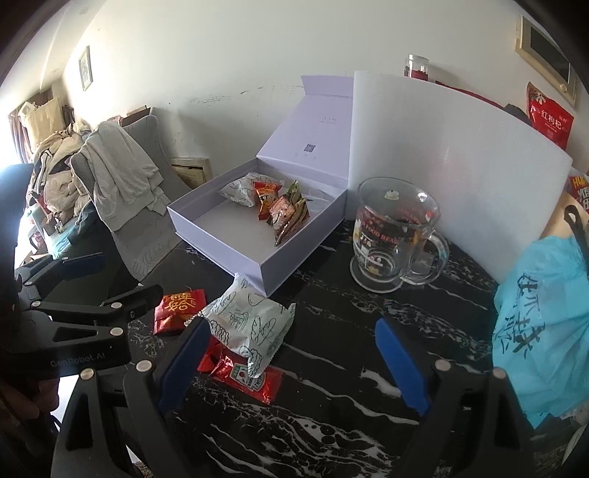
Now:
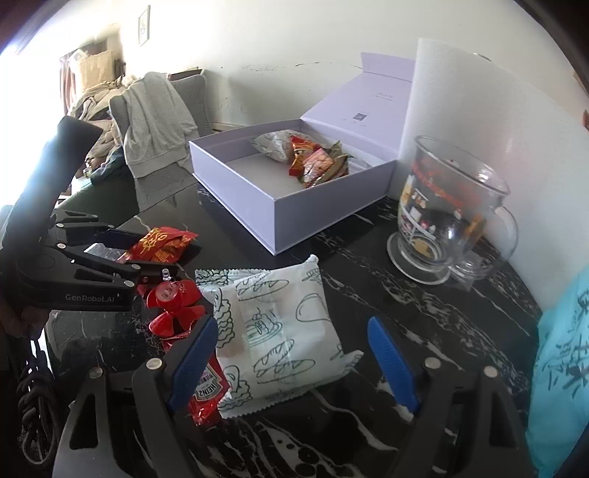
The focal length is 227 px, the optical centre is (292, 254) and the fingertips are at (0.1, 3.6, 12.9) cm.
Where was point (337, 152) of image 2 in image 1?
[296, 194]
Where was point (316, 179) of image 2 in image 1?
[284, 226]
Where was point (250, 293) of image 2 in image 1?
[261, 337]
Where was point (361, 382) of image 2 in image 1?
[349, 375]
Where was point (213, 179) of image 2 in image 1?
[197, 241]
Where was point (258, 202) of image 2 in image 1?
[246, 265]
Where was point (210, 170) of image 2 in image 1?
[193, 234]
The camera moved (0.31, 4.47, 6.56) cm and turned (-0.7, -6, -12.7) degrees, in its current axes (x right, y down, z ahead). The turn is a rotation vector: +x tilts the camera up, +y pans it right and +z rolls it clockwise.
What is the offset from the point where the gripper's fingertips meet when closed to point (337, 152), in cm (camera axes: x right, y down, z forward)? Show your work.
Match in image 1: (296, 194)
Lens distortion: too large to triangulate
Estimated depth ~ 26.3 cm
Right of the camera ~ 5.7 cm
Down from the camera ~ -13.0 cm
From the fingertips = (right, down, depth) - fingertips = (5.7, -13.0, 26.3) - (0.1, 3.6, 12.9) = (5.6, -16.6, 13.4) cm
Would the fingertips close on that exact spot? no
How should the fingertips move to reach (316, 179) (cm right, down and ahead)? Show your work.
Match in image 1: (284, 226)
Lens distortion: too large to triangulate
Estimated depth ~ 24.8 cm
Right of the camera ~ 2.7 cm
Down from the camera ~ -8.6 cm
From the fingertips = (right, down, depth) - fingertips = (2.7, -8.6, 24.8) - (0.1, 3.6, 12.9) = (2.6, -12.2, 11.9) cm
Would the fingertips close on that exact spot? no
